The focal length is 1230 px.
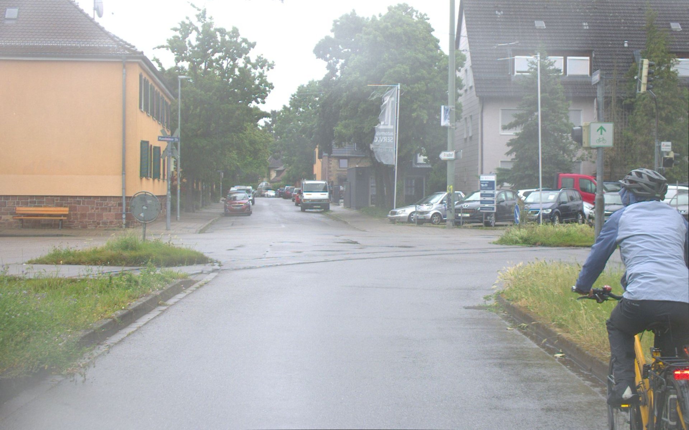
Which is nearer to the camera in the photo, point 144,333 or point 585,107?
point 144,333

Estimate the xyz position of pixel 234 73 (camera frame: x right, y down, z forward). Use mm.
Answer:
(-6458, -8152, 73464)

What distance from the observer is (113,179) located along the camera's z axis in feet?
158

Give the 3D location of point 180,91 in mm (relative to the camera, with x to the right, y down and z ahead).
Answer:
(-8360, -6111, 63474)

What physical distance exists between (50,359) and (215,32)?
64818 millimetres

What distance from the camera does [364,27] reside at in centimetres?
7143

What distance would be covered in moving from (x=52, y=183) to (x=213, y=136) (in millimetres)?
26889

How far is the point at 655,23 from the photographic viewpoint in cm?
7305

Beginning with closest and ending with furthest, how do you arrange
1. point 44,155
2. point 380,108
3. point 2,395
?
point 2,395, point 44,155, point 380,108

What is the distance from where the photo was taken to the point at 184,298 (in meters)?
17.0

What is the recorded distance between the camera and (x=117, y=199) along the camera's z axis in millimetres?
48209

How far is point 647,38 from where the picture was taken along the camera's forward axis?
71.9 m

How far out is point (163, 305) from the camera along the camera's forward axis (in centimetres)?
1551

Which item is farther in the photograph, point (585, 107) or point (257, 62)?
point (257, 62)

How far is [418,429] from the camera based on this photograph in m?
8.04

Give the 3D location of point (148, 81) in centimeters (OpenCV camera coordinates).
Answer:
(-759, -504, 4816)

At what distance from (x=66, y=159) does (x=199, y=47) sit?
27435mm

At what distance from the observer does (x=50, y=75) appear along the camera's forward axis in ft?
157

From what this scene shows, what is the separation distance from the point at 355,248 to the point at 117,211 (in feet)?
61.6

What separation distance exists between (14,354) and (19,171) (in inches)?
1599

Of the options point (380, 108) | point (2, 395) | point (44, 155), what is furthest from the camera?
point (380, 108)

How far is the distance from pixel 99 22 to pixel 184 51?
26.5 metres

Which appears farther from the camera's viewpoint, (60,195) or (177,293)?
(60,195)
